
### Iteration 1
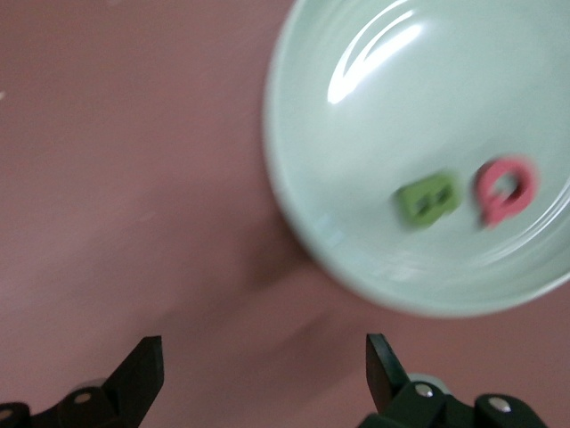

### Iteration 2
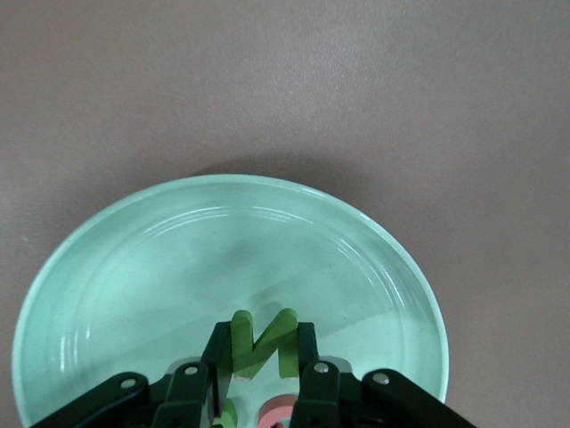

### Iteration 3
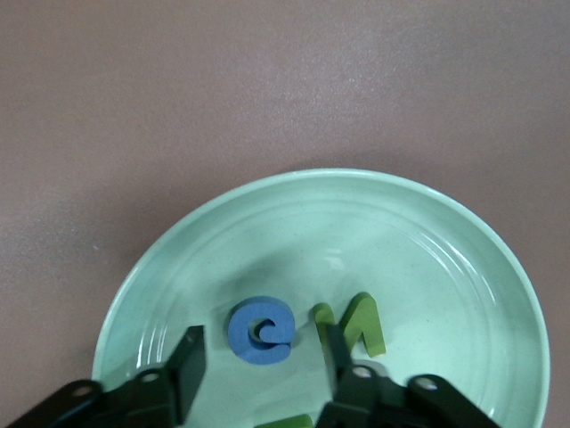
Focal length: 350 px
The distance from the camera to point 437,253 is 16.1 centimeters.
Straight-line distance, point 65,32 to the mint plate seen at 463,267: 20.3 centimeters.
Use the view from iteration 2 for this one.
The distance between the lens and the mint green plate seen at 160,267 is 16.7 centimeters.
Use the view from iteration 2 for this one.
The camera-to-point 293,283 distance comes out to 17.2 centimeters.
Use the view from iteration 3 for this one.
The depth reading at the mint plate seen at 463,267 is 16.0 centimeters.
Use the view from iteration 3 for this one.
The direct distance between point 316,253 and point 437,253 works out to 5.7 centimeters.
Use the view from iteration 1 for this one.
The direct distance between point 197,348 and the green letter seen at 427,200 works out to 15.8 centimeters.
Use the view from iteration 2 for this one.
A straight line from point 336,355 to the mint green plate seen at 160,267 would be 10.0 centimeters long.
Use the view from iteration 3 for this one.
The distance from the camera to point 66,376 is 16.6 centimeters.
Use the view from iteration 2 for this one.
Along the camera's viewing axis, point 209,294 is 17.2 centimeters out.
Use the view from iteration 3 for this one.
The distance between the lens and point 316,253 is 16.0 centimeters.
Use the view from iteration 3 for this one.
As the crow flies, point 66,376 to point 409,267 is 17.4 centimeters.
